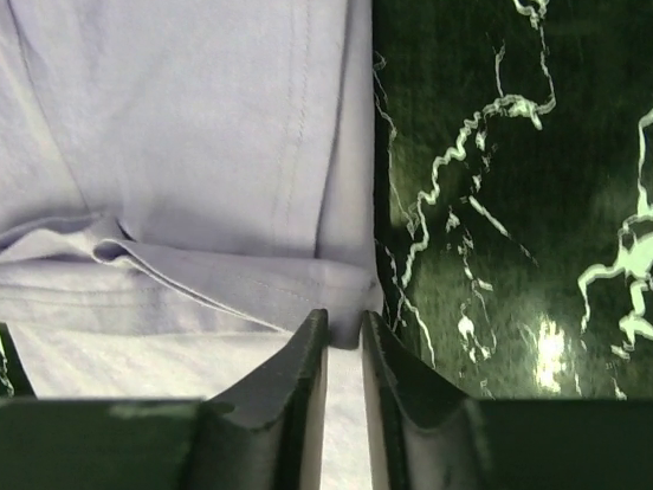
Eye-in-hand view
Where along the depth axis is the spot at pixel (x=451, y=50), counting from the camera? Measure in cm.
14.5 cm.
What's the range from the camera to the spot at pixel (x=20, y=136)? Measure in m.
0.219 m.
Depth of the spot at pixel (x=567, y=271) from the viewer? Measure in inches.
6.0 in.
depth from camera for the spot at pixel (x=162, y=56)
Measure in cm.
17.9 cm.
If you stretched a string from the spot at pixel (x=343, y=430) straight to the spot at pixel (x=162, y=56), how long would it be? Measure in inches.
6.5 in.
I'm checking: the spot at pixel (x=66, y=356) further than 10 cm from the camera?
Yes.
